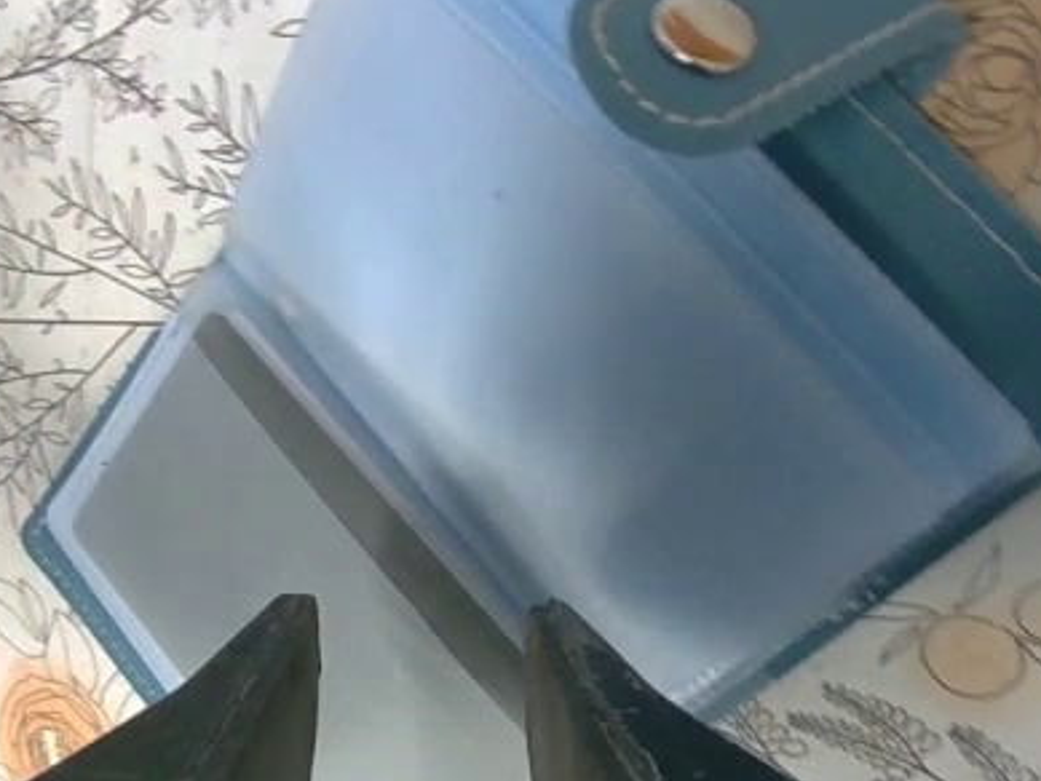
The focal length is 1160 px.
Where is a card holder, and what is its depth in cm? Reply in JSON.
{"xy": [544, 370], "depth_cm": 14.6}
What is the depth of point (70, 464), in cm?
20.8
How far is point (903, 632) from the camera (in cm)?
14.4
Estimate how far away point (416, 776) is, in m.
0.18
